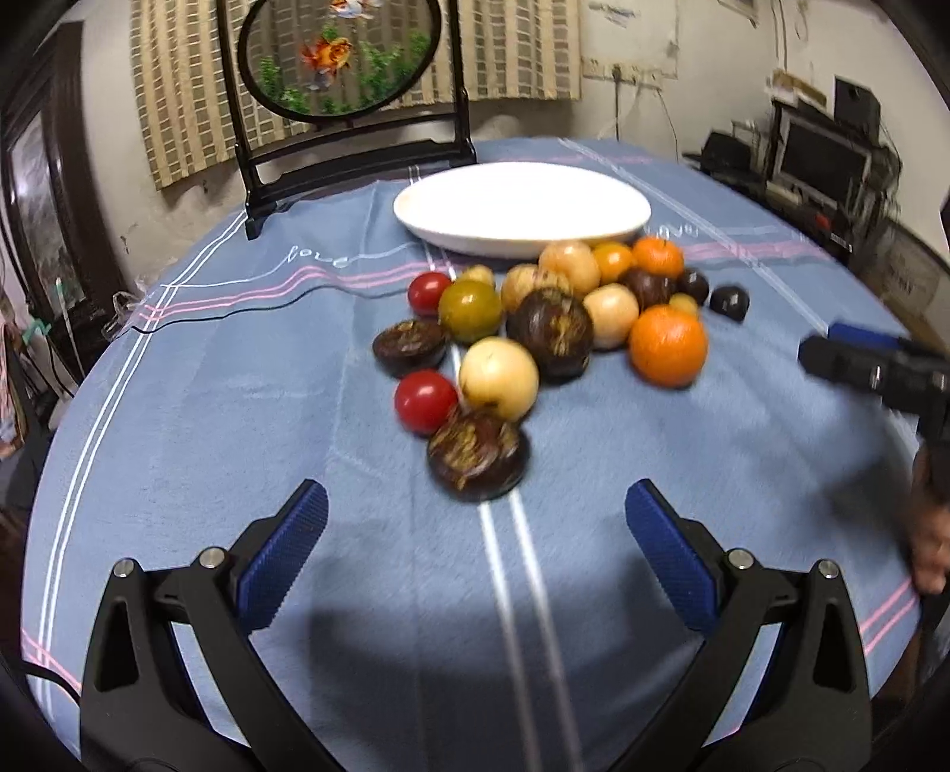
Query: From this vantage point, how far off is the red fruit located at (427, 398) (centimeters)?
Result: 16.1 centimeters.
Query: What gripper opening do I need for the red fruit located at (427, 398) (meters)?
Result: 0.028 meters.
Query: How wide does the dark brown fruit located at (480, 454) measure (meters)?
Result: 0.039 meters.
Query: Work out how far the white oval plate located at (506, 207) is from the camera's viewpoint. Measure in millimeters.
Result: 369 millimeters.
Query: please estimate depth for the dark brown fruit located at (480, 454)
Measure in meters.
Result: 0.142 meters.
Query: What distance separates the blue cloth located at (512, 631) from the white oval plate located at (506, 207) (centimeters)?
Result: 38.2 centimeters.
